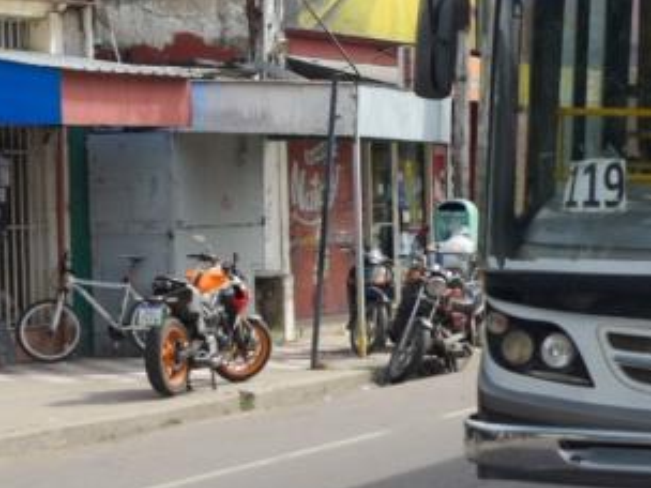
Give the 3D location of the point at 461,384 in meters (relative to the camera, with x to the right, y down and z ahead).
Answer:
(1.25, 1.30, 19.84)

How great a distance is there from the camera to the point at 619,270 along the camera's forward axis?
8349mm

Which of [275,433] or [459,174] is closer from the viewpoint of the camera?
[275,433]

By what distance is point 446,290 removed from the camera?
2120 centimetres

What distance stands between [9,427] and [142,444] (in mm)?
1035

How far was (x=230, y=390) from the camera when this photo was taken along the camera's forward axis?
60.9ft

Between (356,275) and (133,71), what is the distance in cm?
311

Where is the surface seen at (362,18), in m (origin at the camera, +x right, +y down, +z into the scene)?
(0.49, -2.97, 28.25)

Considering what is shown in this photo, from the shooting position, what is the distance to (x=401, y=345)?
20.3 metres

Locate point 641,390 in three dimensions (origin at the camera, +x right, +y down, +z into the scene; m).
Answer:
(1.24, 0.58, 8.35)

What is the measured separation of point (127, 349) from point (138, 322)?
1971 millimetres

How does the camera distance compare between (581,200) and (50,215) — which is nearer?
(581,200)

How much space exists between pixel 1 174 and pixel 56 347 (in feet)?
6.32

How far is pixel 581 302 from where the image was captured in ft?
27.7

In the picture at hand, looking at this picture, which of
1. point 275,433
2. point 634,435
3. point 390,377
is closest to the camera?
point 634,435

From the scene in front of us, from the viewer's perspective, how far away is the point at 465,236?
22377 mm

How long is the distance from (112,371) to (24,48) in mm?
3823

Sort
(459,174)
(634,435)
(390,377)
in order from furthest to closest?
(459,174) → (390,377) → (634,435)

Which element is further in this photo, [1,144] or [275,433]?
[1,144]

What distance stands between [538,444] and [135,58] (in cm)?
1906

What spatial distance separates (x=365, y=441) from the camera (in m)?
14.9

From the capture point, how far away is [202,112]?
21.7m

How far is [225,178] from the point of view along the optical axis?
24782 mm
